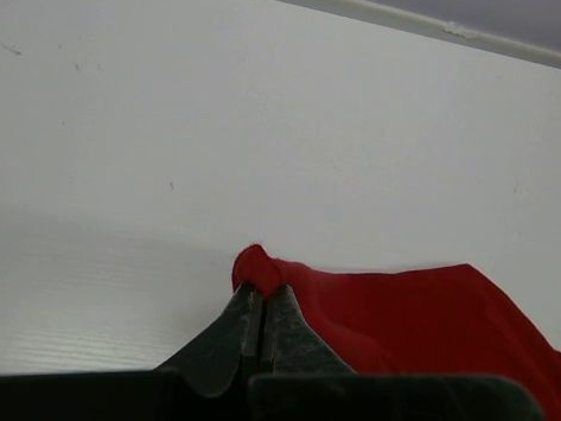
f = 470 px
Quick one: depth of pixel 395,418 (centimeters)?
3.1 cm
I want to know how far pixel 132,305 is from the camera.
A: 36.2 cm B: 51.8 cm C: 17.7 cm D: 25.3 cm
A
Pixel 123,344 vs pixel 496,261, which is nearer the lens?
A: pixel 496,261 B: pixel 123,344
B
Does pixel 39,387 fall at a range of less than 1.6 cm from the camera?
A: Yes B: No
B
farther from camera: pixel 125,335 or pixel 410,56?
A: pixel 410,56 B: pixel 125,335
A
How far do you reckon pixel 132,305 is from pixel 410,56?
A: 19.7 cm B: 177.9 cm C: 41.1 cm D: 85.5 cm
C
